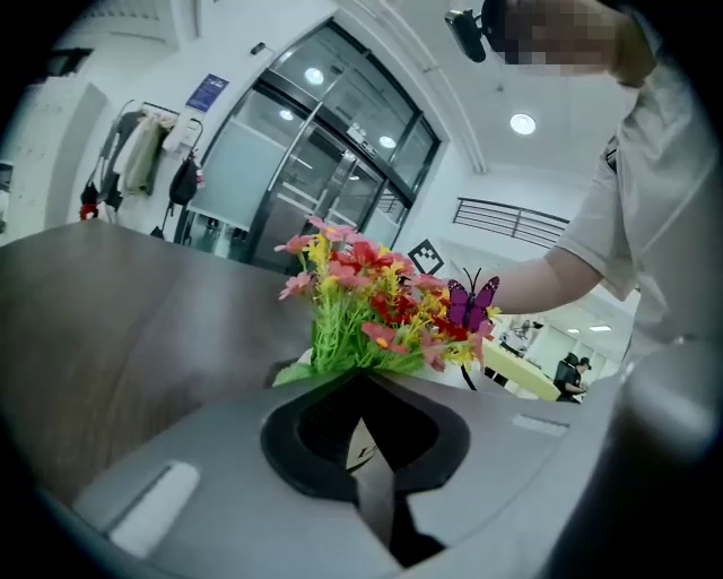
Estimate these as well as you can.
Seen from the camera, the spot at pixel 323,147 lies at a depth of 205.7 cm.
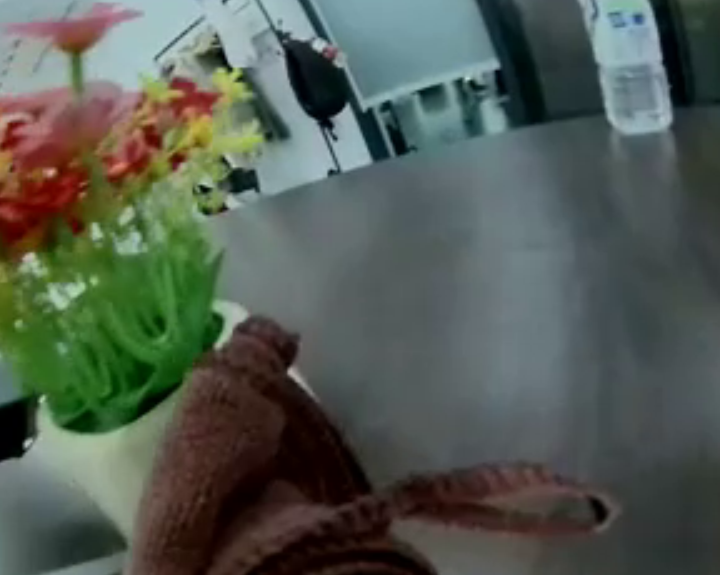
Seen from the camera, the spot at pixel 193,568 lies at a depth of 5.7 cm.
